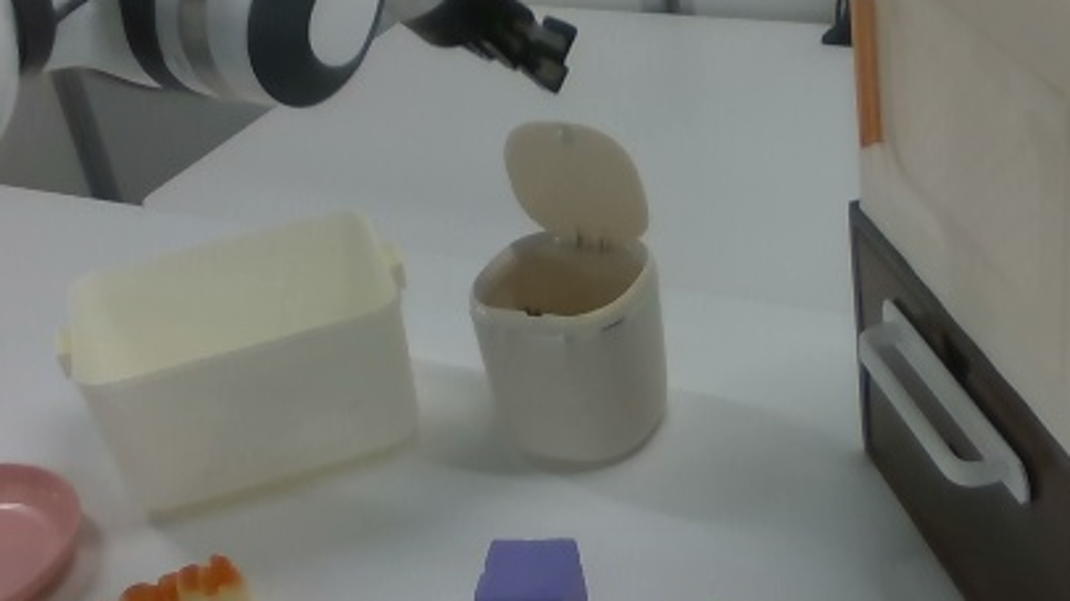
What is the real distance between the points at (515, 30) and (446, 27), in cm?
5.0
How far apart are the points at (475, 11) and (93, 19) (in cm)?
23.0
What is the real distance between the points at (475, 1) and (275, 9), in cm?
18.3
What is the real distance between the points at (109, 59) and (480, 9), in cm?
22.6
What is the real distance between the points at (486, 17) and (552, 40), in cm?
5.1
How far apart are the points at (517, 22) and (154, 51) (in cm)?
24.6
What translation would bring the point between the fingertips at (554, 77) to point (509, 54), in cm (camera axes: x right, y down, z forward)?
-2.6, -0.1, -7.8
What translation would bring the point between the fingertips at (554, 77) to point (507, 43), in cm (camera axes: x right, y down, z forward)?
-2.7, -0.6, -8.9
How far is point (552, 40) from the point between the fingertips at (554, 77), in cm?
10.8
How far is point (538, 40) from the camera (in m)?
1.03
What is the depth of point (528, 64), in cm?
107.5
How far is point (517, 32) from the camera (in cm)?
101.4
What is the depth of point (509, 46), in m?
1.04
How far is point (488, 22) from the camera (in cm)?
99.6
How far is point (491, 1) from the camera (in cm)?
98.8
